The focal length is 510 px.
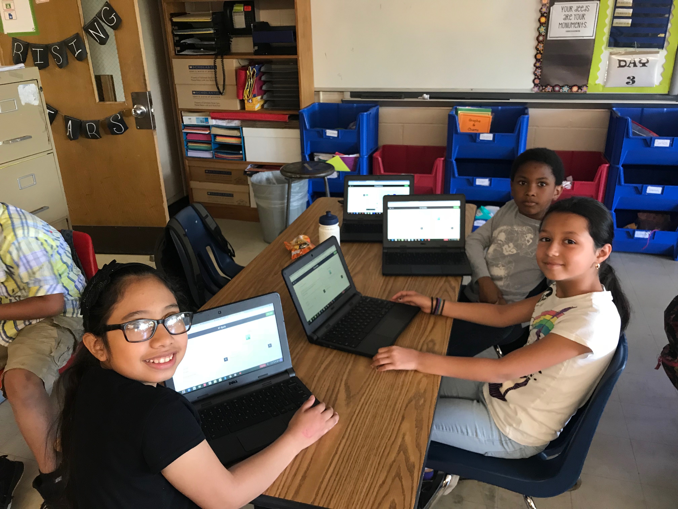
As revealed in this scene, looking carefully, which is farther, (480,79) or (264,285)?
(480,79)

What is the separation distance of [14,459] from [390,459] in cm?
169

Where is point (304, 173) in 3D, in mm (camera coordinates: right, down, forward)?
(-196, -458, 2879)

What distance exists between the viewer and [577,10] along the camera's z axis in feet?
11.4

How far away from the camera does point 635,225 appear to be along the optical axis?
3723 mm

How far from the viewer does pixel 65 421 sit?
0.97 meters

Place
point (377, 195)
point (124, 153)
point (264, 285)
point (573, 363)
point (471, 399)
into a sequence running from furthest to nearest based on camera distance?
point (124, 153)
point (377, 195)
point (264, 285)
point (471, 399)
point (573, 363)

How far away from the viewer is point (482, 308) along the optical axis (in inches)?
63.4

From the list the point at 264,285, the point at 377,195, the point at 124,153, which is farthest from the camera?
the point at 124,153

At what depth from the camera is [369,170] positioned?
4055 mm

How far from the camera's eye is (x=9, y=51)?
3461mm

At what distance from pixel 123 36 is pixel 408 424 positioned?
3155 mm

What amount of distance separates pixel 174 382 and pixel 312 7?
11.7ft

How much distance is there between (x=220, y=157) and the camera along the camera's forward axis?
4.32m

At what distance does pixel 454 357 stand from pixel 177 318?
0.70 metres

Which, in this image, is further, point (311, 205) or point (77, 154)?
point (77, 154)

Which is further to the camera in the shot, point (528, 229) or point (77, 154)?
point (77, 154)

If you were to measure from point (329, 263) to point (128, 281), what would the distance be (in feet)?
2.27

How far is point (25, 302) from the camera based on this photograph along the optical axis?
1.75 meters

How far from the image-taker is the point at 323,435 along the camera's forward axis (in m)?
1.09

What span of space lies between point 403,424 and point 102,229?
3.45 m

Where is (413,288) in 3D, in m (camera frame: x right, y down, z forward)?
(0.26, 0.12, 1.76)

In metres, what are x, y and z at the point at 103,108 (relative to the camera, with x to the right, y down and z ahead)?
(-1.61, -0.99, 3.49)
